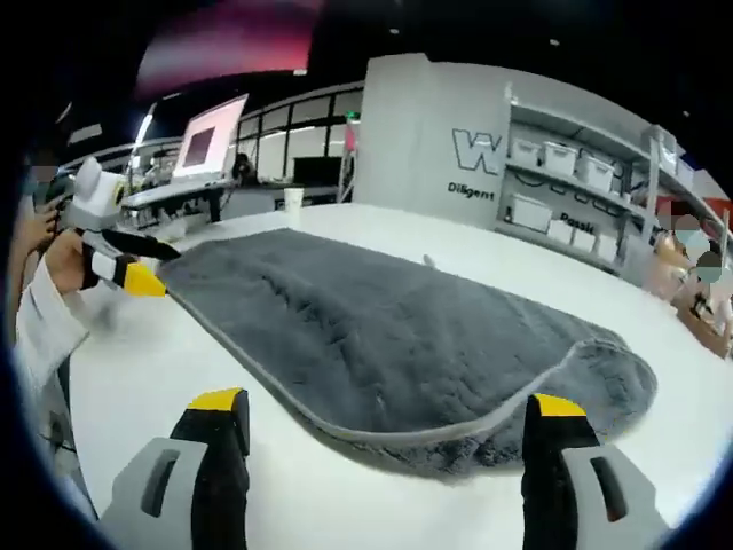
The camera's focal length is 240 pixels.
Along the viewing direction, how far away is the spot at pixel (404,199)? Approximately 2.71 m
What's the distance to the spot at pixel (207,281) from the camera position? Approximately 0.27 m
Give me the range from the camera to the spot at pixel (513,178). Approximately 2.11 m
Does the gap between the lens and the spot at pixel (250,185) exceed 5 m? No
